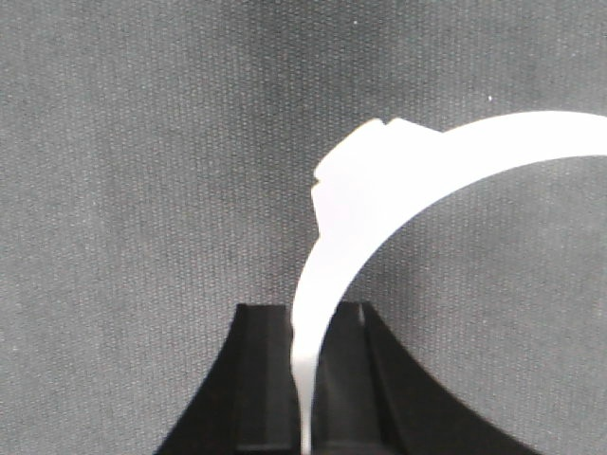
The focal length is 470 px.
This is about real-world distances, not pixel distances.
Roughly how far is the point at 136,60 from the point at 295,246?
93 millimetres

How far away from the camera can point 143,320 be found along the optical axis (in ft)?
0.640

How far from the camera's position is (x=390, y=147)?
0.387 ft

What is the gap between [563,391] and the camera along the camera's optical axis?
19.5cm

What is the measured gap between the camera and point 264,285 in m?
0.191

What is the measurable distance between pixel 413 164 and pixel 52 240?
15.1 cm

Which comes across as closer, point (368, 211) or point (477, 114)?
point (368, 211)

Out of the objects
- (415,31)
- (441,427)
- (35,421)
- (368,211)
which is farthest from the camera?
(35,421)

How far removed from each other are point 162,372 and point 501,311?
0.464 feet

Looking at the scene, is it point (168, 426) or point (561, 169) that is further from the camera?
point (168, 426)

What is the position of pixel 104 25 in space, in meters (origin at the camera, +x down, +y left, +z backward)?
(-0.069, 0.073, -0.175)

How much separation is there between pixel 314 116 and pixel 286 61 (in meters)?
0.023

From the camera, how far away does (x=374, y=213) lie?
10.7 cm

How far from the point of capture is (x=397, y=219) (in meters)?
0.103

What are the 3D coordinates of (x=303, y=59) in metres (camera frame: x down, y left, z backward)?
(-0.057, 0.000, -0.176)

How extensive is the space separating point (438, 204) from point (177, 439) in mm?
139

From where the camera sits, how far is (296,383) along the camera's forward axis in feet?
0.310

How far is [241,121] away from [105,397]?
13.0cm

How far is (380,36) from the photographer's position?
0.174m

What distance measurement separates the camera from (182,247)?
0.622 feet

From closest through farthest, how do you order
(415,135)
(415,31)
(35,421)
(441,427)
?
(441,427) < (415,135) < (415,31) < (35,421)

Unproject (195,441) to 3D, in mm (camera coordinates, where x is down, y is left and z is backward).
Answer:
(34, 16, -69)

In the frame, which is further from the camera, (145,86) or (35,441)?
(35,441)
